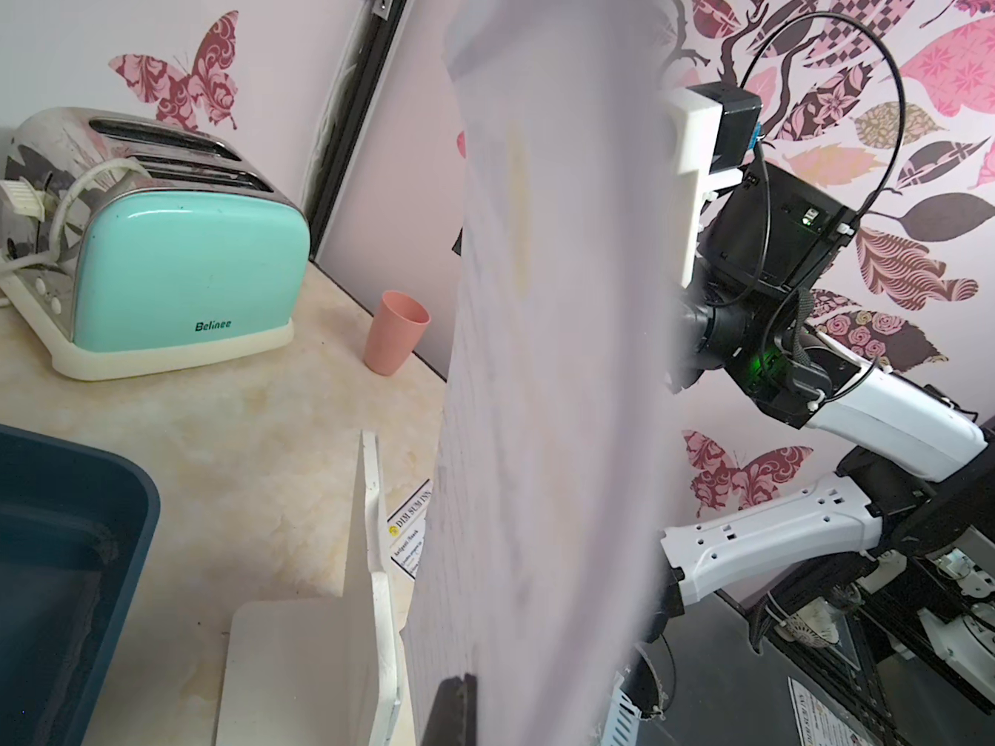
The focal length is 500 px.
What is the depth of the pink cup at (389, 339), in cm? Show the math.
Real span ≈ 12.0 cm
Edges: (374, 371), (411, 297)
Span in the image = √((411 - 374)² + (371 - 297)²) = 83 px
Distance = focal length × real span / span in the image = 500 × 12.0 / 83 = 72.3 cm
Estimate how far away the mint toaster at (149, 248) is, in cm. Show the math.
Real span ≈ 25.3 cm
Edges: (125, 375), (173, 127)
Span in the image = √((173 - 125)² + (375 - 127)²) = 253 px
Distance = focal length × real span / span in the image = 500 × 25.3 / 253 = 50.0 cm
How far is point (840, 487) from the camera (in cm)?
48.1
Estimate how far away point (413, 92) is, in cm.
81.1
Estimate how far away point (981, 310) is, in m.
0.59
